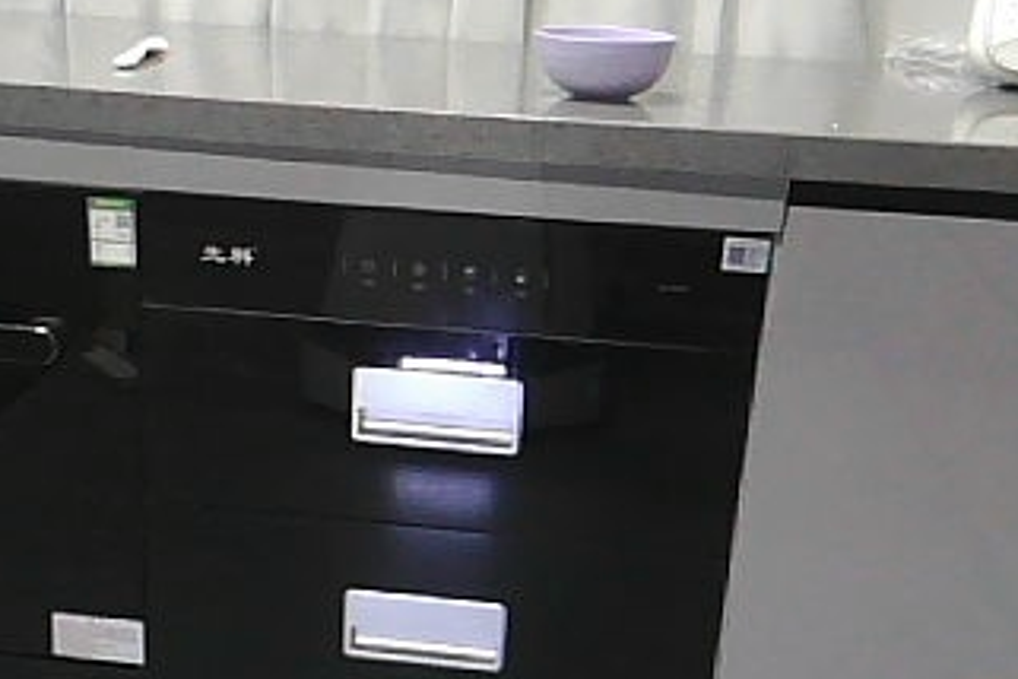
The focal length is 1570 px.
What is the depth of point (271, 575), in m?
1.592
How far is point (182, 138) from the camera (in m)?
1.411
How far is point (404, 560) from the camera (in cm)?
156.2
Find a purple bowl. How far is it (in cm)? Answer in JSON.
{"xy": [619, 65], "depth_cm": 148.2}
